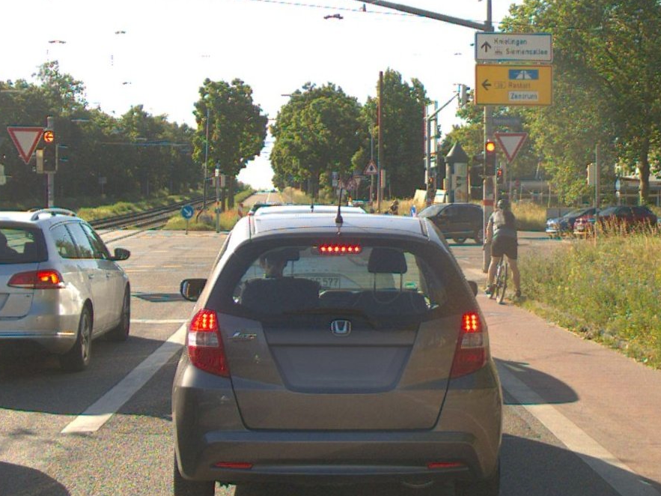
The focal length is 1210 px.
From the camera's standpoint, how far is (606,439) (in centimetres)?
843

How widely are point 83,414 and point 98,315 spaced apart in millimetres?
3125

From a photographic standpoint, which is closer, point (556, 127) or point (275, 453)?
point (275, 453)

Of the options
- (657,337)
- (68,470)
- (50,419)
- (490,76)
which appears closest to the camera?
(68,470)

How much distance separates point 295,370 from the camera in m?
5.75

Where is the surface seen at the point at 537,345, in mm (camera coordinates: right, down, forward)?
(2470, 1098, 14360)

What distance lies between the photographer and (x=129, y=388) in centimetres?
1046

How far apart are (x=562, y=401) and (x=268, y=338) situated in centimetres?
511

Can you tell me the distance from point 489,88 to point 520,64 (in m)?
0.98

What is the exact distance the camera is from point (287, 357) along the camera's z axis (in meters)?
5.70

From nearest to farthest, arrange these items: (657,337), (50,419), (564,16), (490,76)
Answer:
(50,419) < (657,337) < (490,76) < (564,16)

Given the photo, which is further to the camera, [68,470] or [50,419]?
[50,419]

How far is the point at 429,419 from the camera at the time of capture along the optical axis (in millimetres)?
5735

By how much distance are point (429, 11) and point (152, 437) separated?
22.3 m

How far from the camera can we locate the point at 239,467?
5.53m

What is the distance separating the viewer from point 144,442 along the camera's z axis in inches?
322

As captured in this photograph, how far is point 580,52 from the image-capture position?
248ft

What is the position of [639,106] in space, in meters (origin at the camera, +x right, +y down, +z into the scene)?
(19.04, -8.27, 73.89)

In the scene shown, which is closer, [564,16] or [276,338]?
[276,338]

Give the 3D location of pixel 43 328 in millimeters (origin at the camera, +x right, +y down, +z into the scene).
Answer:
(-2573, 684, 10911)

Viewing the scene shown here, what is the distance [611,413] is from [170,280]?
17.8 meters

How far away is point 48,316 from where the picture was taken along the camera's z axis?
11.0 m

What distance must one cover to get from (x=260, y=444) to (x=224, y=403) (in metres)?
0.26
